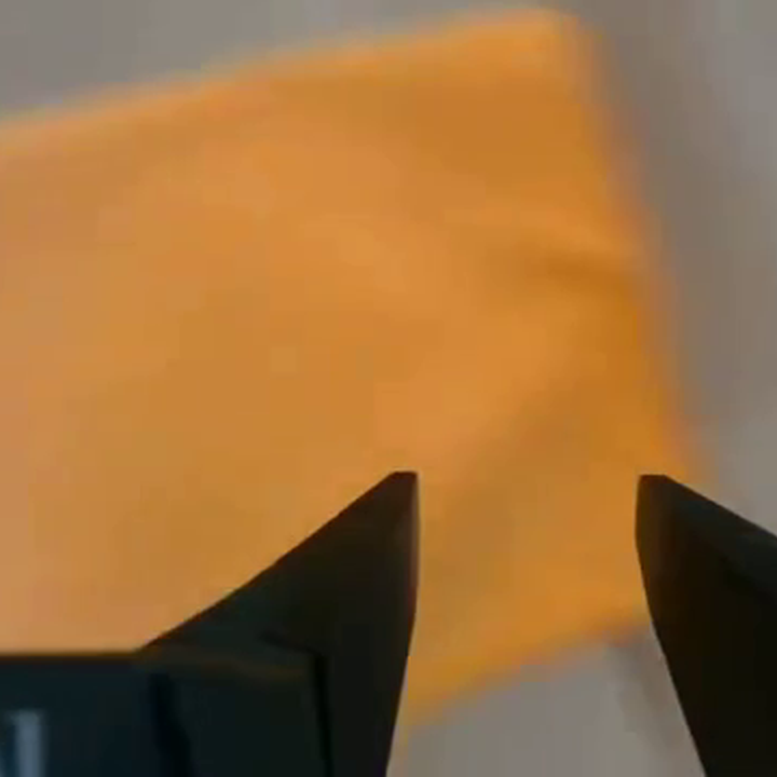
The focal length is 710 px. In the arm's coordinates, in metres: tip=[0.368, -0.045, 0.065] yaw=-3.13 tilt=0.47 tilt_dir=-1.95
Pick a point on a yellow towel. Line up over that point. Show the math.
Yellow towel: pixel (178, 303)
Spot straight below the gripper: (469, 482)
Gap right in the image ≈ -0.073 m
Gap up in the image ≈ 0.044 m
Image right, in the arm's axes = (cos(yaw), sin(yaw)) = (cos(-3.13), sin(-3.13)) = (-1.000, -0.012)
Image up, in the arm's axes = (-sin(yaw), cos(yaw)) = (0.012, -1.000)
Move = gap right × image right + gap up × image up = -0.073 × (-1.000, -0.012) + 0.044 × (0.012, -1.000) = (0.074, -0.043) m
Target = tip + move = (0.368, -0.045) + (0.074, -0.043) = (0.442, -0.088) m
Length of the move = √(0.074² + (-0.043)²) = 0.086 m
Lined up to begin with (within 0.02 m)? 0.086 ≥ 0.02, so no
